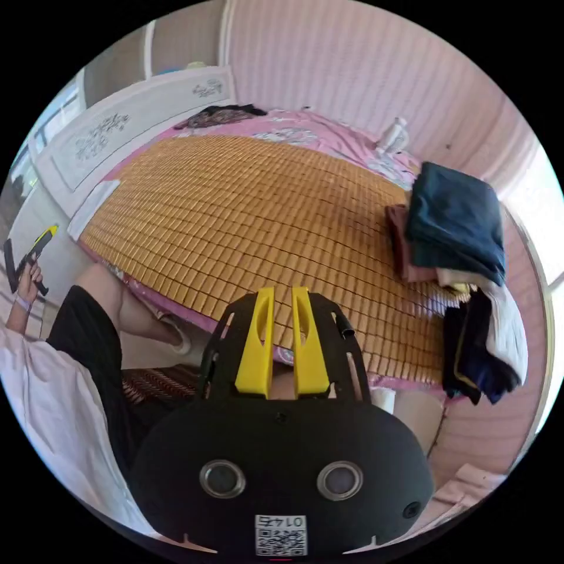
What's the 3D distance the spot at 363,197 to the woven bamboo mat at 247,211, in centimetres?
41.4 centimetres
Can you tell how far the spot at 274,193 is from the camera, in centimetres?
45.9 centimetres
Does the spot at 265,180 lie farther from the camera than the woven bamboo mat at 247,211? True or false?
True
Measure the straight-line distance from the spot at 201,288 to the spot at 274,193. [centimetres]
34.9 centimetres
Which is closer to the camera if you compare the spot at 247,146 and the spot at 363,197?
The spot at 363,197
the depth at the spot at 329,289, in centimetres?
35.0 centimetres
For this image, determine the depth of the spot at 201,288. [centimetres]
32.5 centimetres
